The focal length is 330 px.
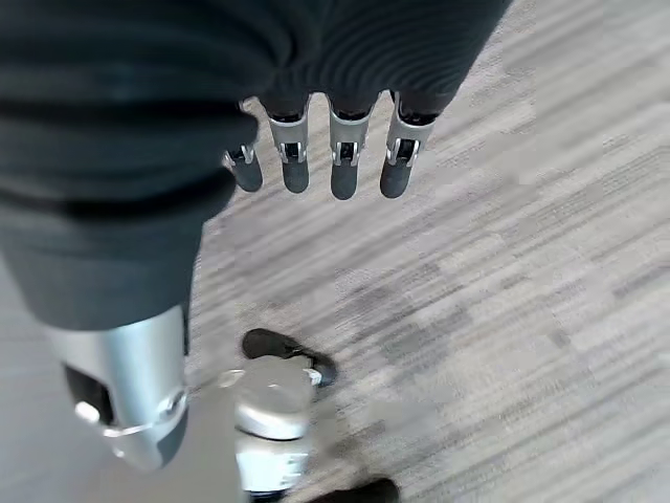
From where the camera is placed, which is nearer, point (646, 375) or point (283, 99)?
point (283, 99)

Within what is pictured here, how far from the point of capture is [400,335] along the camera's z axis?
568mm

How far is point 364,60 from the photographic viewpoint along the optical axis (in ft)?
0.236

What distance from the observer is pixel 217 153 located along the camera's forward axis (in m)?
0.061

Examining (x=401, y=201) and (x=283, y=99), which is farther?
(x=401, y=201)

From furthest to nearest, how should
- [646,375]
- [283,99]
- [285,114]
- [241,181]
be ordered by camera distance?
[646,375] > [241,181] > [285,114] > [283,99]

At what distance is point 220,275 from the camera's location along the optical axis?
2.028 feet

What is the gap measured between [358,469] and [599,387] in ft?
1.336

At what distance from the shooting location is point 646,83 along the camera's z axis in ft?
1.806

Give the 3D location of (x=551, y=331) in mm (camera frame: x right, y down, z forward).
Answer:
(377, 105, 537)

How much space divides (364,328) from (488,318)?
0.673ft

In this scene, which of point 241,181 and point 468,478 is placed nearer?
point 241,181

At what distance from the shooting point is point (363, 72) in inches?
3.01

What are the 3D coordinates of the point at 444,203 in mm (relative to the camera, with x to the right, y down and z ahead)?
(221, -112, 581)

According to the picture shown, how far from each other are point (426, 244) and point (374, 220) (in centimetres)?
10.1

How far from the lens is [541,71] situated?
580 millimetres

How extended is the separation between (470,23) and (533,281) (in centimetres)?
58.5

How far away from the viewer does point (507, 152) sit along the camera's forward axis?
574mm

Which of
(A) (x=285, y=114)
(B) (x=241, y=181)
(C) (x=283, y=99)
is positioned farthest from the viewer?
(B) (x=241, y=181)

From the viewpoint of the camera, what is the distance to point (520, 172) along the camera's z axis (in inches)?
22.32

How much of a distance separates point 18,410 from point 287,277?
1.294ft

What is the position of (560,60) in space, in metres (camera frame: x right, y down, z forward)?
(0.425, -0.364, 0.577)

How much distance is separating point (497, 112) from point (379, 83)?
0.628 metres
